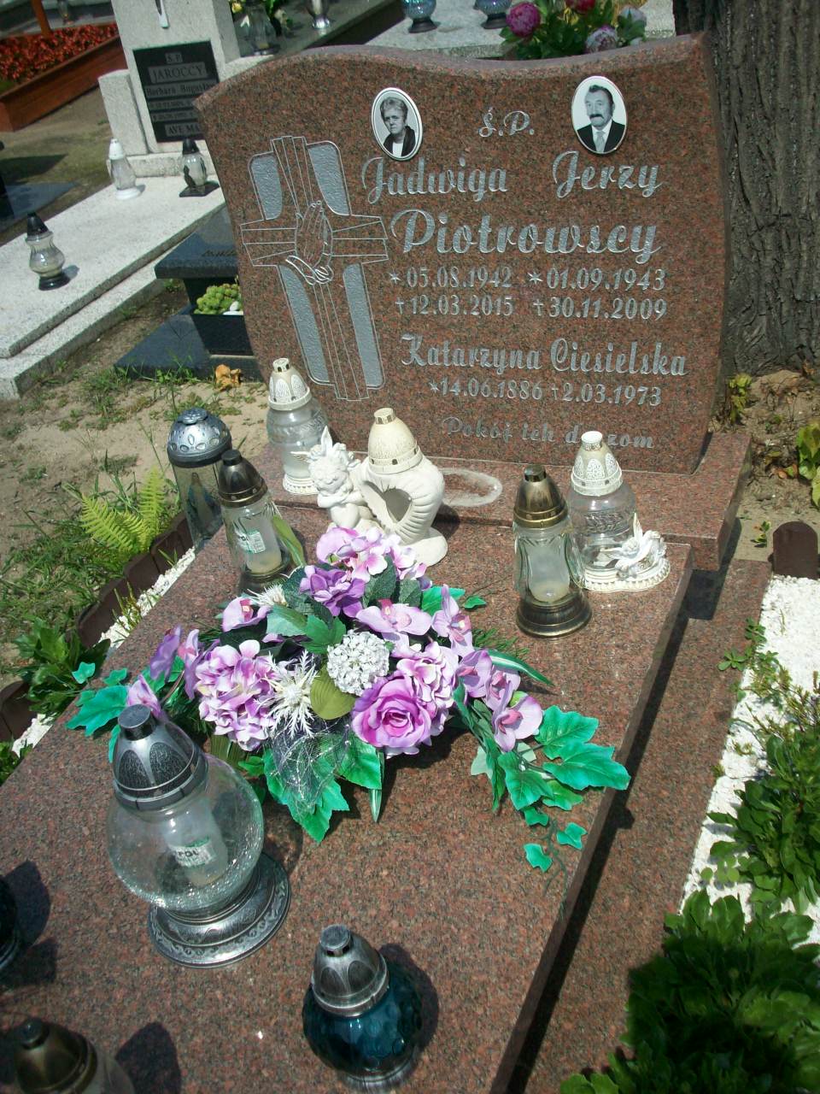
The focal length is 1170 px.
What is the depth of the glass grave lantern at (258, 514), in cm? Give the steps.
Edges: (234, 449), (269, 587)
Real size ≈ 25.3 cm
Apparent size = sqrt((269 - 234)^2 + (587 - 449)^2) = 142 px
Distance = focal length * real size / apparent size = 1170 * 25.3 / 142 = 208.5 cm
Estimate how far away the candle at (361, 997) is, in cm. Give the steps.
Edges: (356, 932), (356, 1089)
Real size ≈ 15.3 cm
Apparent size = 1089 - 932 = 157 px
Distance = focal length * real size / apparent size = 1170 * 15.3 / 157 = 114.0 cm
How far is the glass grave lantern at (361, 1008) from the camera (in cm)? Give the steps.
Edges: (355, 932), (355, 1089)
Real size ≈ 15.4 cm
Apparent size = 1089 - 932 = 157 px
Distance = focal length * real size / apparent size = 1170 * 15.4 / 157 = 114.8 cm
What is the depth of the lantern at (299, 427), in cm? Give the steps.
Edges: (296, 369), (287, 492)
Real size ≈ 22.7 cm
Apparent size = sqrt((296 - 287)^2 + (492 - 369)^2) = 123 px
Distance = focal length * real size / apparent size = 1170 * 22.7 / 123 = 215.9 cm
